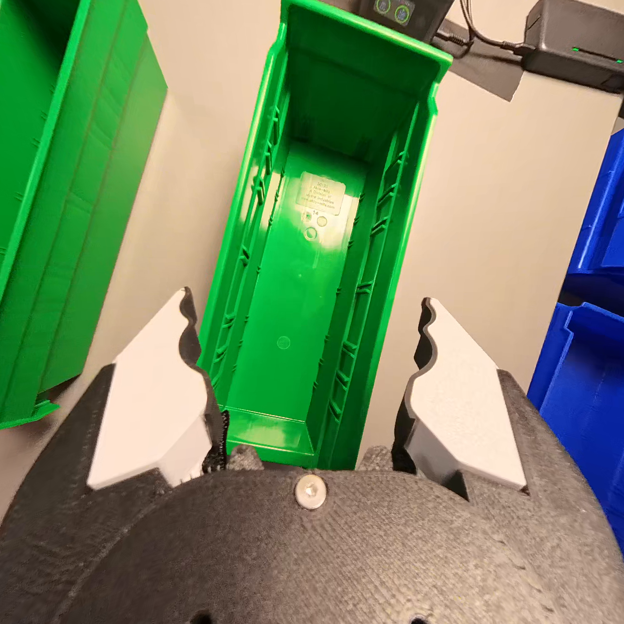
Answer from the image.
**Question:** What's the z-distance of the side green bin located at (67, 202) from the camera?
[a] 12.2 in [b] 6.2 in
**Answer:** [b]

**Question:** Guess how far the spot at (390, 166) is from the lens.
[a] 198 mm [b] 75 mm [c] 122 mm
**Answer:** [a]

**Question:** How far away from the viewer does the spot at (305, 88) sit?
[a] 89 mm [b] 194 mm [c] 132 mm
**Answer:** [b]

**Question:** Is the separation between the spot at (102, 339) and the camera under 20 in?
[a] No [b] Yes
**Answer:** [b]

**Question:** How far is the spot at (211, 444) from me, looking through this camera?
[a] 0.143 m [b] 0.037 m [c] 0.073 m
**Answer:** [c]

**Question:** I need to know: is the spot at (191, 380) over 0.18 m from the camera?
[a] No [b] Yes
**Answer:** [a]

